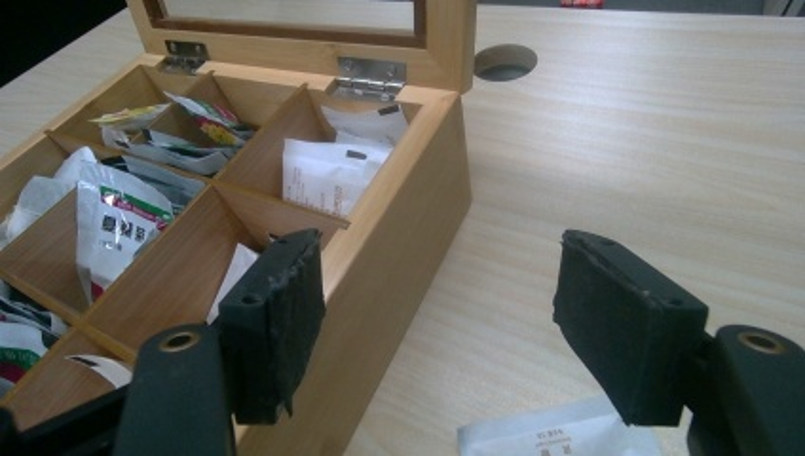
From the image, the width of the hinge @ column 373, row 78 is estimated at 1.7cm.
